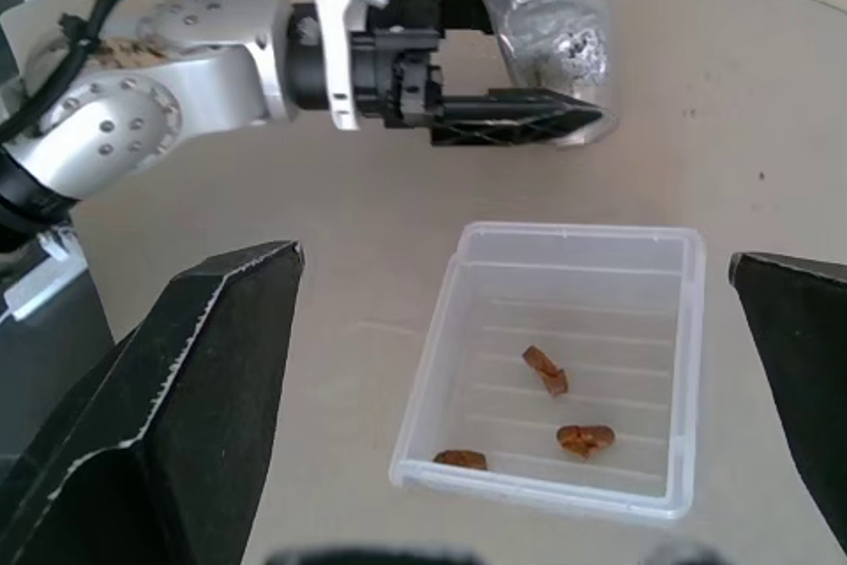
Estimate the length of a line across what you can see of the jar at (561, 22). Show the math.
Real size ≈ 5.2 cm
Edge pixels: (499, 35), (608, 13)
Size in pixels = √((608 − 499)² + (35 − 13)²) = 111 px
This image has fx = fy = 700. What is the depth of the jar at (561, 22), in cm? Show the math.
Depth = focal length × real size ÷ size in pixels = 700 × 5.2 ÷ 111 = 32.8 cm
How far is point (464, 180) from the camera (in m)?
0.38
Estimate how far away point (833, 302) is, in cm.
7.8
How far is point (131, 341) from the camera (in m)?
0.07
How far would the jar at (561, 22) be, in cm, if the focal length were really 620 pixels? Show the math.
Depth = focal length × real size ÷ size in pixels = 620 × 5.2 ÷ 111 = 29.0 cm
